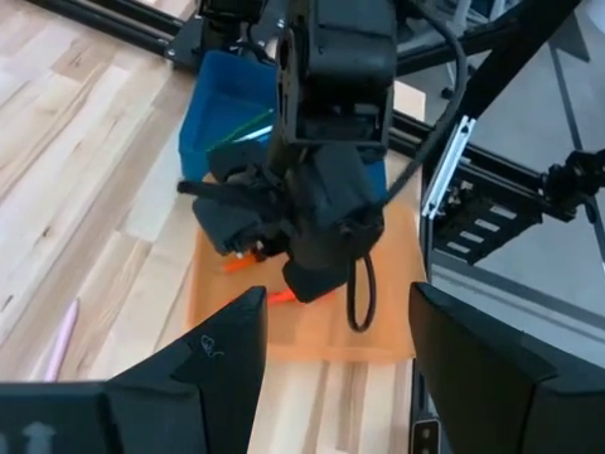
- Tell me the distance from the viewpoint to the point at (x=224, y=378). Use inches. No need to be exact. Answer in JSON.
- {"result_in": 3}
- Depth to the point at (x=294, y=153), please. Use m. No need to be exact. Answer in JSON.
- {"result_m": 0.28}
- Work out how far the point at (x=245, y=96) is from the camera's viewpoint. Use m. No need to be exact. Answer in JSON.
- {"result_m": 0.60}
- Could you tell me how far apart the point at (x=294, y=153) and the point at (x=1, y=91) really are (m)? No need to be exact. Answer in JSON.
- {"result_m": 0.42}
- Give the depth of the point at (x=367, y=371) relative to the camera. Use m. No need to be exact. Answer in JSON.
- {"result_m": 0.44}
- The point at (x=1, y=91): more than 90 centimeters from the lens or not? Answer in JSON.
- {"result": false}
